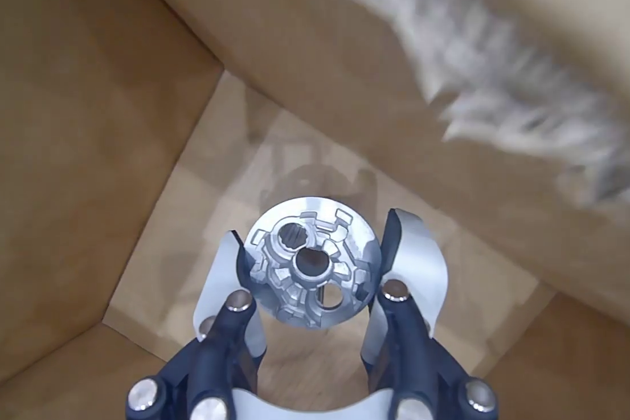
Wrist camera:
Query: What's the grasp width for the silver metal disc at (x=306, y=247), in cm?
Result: 5.3
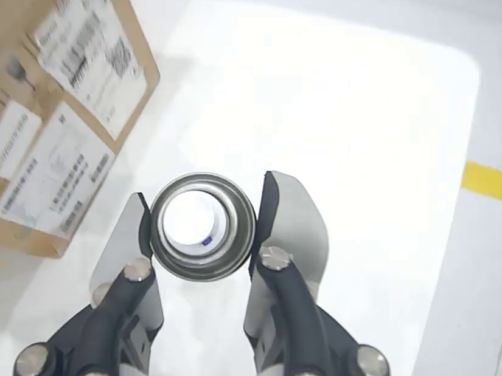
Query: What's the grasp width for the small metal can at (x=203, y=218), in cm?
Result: 3.8
